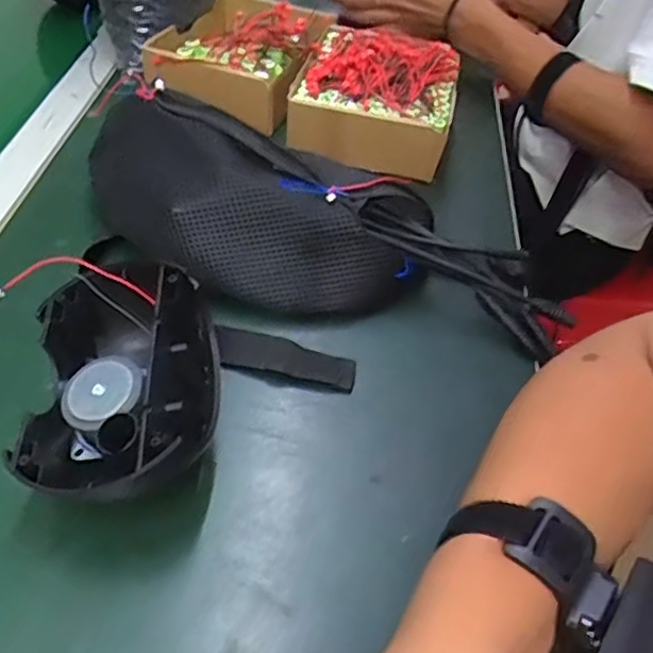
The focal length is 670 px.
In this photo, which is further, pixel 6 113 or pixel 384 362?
pixel 6 113

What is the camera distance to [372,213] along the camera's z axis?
1.570 ft

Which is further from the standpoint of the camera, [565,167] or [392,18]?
[565,167]

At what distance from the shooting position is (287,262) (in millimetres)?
462

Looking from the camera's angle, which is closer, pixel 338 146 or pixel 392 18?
pixel 338 146

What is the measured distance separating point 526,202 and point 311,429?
0.544m

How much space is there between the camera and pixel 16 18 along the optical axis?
2.489ft

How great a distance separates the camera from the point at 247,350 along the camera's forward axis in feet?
1.417

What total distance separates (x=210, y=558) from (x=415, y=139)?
376 mm

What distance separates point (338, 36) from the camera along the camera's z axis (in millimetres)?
624

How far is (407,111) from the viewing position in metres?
0.556

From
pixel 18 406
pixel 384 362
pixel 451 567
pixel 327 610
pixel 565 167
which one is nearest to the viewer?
pixel 451 567

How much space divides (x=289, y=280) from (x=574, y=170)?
511mm

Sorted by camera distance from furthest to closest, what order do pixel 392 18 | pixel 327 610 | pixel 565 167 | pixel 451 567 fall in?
pixel 565 167 → pixel 392 18 → pixel 327 610 → pixel 451 567

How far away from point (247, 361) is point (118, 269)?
0.100 m

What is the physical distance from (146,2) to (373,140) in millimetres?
254

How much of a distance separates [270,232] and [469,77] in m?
0.364

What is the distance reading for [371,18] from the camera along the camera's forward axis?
0.733 meters

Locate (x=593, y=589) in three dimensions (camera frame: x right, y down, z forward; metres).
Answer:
(0.117, 0.115, 0.292)

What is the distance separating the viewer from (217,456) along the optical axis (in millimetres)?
389

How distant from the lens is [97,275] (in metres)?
0.377

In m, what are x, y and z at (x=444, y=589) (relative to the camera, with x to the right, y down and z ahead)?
(0.047, 0.106, 0.269)

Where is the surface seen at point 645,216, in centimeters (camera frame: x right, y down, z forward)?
(39.9, -13.8, 83.6)
